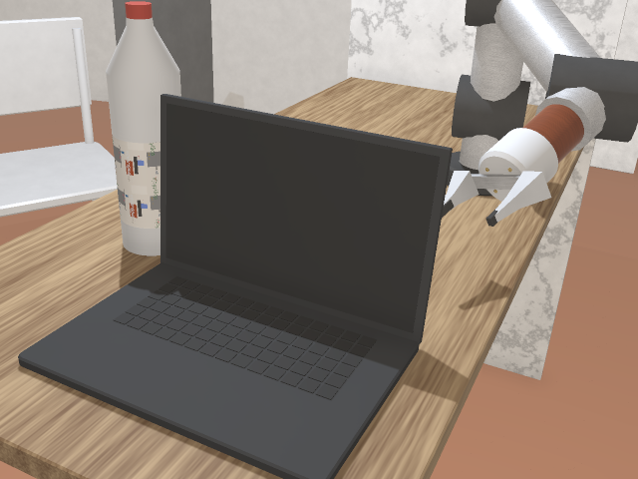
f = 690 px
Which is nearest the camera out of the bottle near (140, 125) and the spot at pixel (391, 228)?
The spot at pixel (391, 228).
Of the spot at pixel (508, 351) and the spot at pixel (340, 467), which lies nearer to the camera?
The spot at pixel (340, 467).
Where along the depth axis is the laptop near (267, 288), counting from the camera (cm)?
79.9 cm.
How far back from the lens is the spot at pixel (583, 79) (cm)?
86.0 cm.
